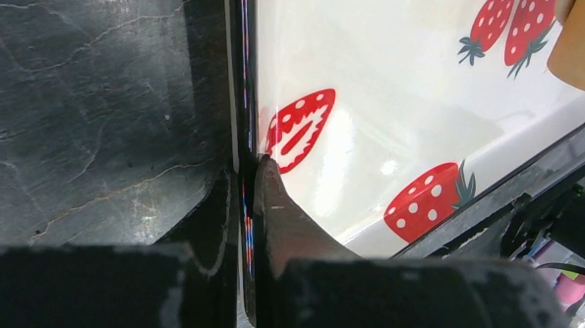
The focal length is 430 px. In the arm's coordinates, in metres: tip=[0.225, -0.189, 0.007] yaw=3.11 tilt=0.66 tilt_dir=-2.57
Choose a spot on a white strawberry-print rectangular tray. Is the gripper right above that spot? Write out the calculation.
White strawberry-print rectangular tray: pixel (413, 99)
Going straight down, the gripper lands at: (241, 162)
Offset right in the image ~ 0.092 m
Offset up in the image ~ 0.000 m
Image right, in the arm's axes = (cos(yaw), sin(yaw)) = (cos(3.11), sin(3.11)) = (-1.000, 0.032)
Image up, in the arm's axes = (-sin(yaw), cos(yaw)) = (-0.032, -1.000)
Move = offset right * image right + offset up * image up = 0.092 * (-1.000, 0.032) + 0.000 * (-0.032, -1.000) = (-0.092, 0.003) m
Goal = tip + move = (0.225, -0.189) + (-0.092, 0.003) = (0.133, -0.186) m
Distance to move = sqrt((-0.092)**2 + 0.003**2) = 0.092 m
Lined up (within 0.02 m)? 0.092 >= 0.02, so no
